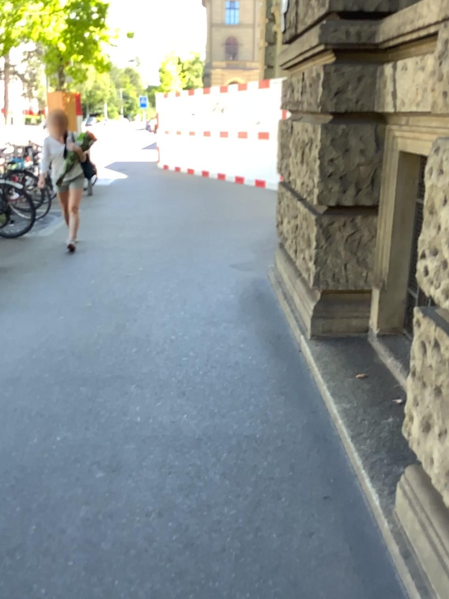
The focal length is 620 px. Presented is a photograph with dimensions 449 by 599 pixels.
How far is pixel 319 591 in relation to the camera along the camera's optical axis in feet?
6.29

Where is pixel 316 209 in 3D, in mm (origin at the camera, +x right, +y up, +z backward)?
(530, 519, -3560)

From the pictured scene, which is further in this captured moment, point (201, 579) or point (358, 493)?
point (358, 493)

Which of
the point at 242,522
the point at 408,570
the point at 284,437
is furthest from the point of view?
the point at 284,437

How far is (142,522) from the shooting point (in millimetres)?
2255

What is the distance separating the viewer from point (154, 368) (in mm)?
3595

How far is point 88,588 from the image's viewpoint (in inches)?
77.1

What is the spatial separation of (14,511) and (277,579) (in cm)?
102

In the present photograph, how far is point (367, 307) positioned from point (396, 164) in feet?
2.87

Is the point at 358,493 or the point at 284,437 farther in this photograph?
the point at 284,437

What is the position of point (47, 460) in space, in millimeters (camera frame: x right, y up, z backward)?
(-746, -678, -2665)

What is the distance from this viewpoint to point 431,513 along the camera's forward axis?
183 cm

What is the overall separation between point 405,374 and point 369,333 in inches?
18.8

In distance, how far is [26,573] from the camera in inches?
79.9

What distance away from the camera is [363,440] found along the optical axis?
2621mm

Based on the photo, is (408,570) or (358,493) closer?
(408,570)

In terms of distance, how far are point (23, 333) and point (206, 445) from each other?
6.57 ft

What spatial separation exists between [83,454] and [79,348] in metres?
1.32

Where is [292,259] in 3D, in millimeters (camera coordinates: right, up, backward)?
(508, 297, -4610)

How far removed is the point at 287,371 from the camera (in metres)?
3.50

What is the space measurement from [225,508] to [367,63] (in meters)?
2.34

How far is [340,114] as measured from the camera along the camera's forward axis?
133 inches

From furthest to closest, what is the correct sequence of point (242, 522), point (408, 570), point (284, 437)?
point (284, 437)
point (242, 522)
point (408, 570)
